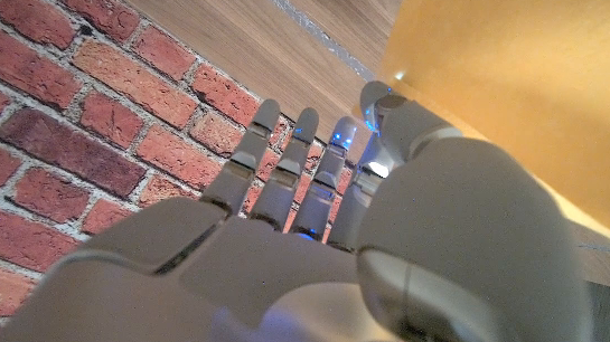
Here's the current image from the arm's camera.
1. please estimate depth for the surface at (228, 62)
445 mm
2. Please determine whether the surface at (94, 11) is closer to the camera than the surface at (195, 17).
nope
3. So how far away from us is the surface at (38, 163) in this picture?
408 mm
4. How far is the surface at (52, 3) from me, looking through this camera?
418 mm
